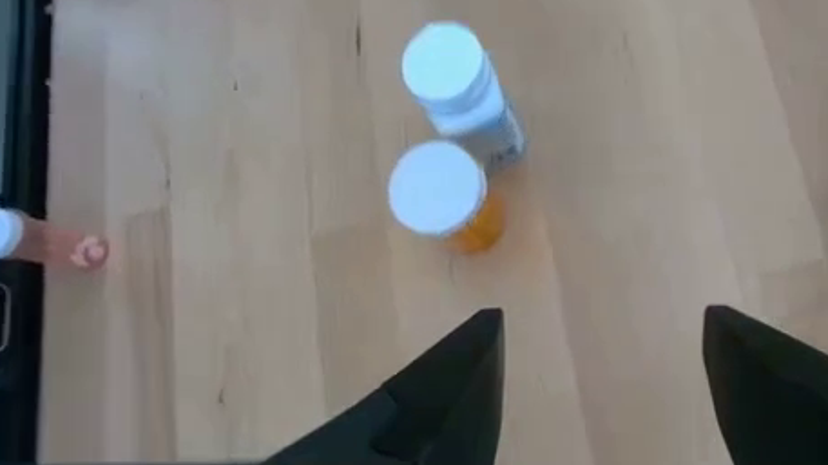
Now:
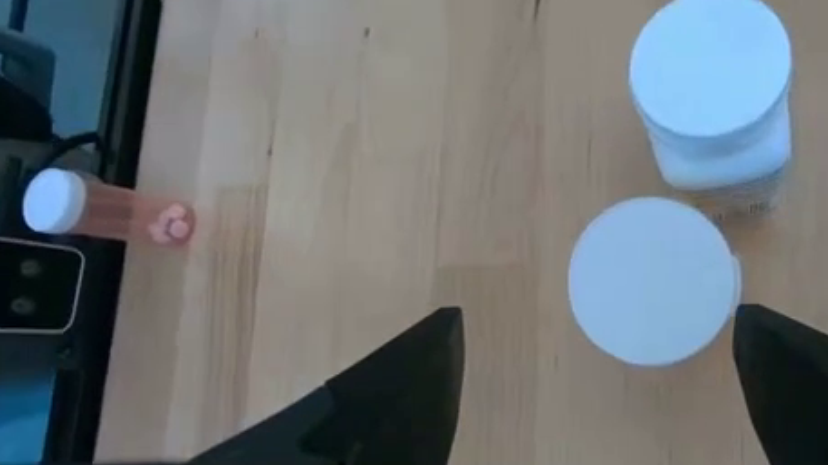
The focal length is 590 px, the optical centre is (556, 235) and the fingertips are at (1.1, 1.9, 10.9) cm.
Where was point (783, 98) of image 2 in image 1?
[490, 73]
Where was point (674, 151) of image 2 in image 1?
[439, 114]
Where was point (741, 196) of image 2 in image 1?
[490, 139]
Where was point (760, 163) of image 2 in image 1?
[489, 113]
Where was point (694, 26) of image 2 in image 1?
[434, 43]
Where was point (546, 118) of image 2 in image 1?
[373, 124]
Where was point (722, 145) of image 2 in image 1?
[462, 102]
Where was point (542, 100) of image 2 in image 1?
[369, 113]
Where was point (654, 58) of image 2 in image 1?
[416, 63]
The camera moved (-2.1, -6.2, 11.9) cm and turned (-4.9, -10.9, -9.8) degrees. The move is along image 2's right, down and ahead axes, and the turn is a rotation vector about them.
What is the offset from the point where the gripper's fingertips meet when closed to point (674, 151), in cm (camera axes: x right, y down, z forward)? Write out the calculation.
Same point in image 1: (439, 114)
Lens distortion: small
Corrected for the turn = (439, 114) rotated by (4.9, 10.9, 9.8) degrees = (578, 54)
Parallax in y = 54 - 151 = -97 px
Pixels from centre = 54 - 235 = -181 px
Depth = (focal length × move down - pixels from centre × move ahead) / parallax = (590 × (-6.2) - (-181) × 11.9) / (-97) = (-3658 - (-2153.9)) / (-97) = -1504.1 / (-97) = 15.5 cm
Right of the camera = (x - centre x) × depth / focal length = (674 - 556) × 15.5 / 590 = 3.1 cm
Down from the camera = (y - centre y) × depth / focal length = (151 - 235) × 15.5 / 590 = -2.2 cm
Offset = (right, down, depth) - fingertips = (3.1, -2.2, 15.5) - (1.1, 1.9, 10.9) = (2.0, -4.1, 4.6) cm
Between the fingers? no
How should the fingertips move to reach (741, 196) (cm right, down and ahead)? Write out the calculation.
Same point in image 1: (490, 139)
Lens distortion: small
Corrected for the turn = (490, 139) rotated by (4.9, 10.9, 9.8) degrees = (624, 86)
Parallax in x = 624 - 741 = -117 px
Pixels from centre = 624 - 556 = 68 px
Depth = (focal length × move right - pixels from centre × move ahead) / parallax = (590 × (-2.1) - 68 × 11.9) / (-117) = (-1239 - 809.2) / (-117) = -2048.2 / (-117) = 17.5 cm
Right of the camera = (x - centre x) × depth / focal length = (741 - 556) × 17.5 / 590 = 5.5 cm
Down from the camera = (y - centre y) × depth / focal length = (196 - 235) × 17.5 / 590 = -1.2 cm
Offset = (right, down, depth) - fingertips = (5.5, -1.2, 17.5) - (1.1, 1.9, 10.9) = (4.4, -3.1, 6.6) cm
Between the fingers? no
